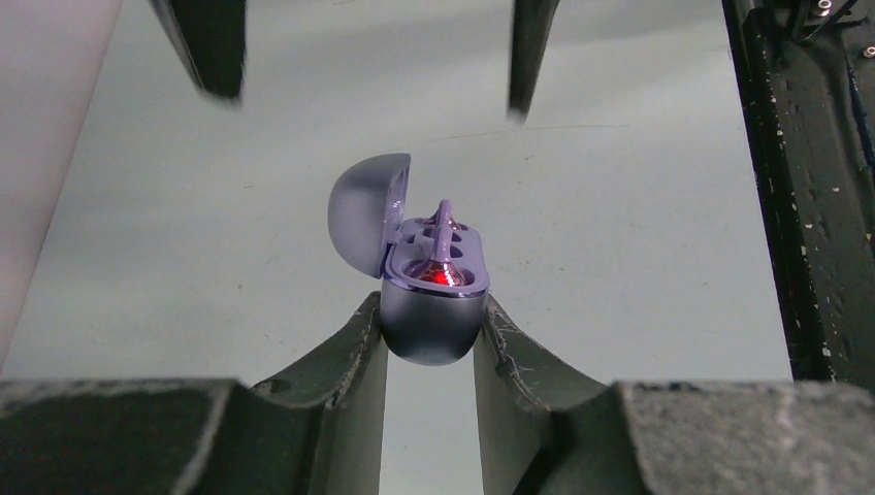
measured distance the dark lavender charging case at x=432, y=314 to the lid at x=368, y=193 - 3 cm
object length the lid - 3 cm
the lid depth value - 11 cm
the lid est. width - 2 cm
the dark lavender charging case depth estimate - 11 cm
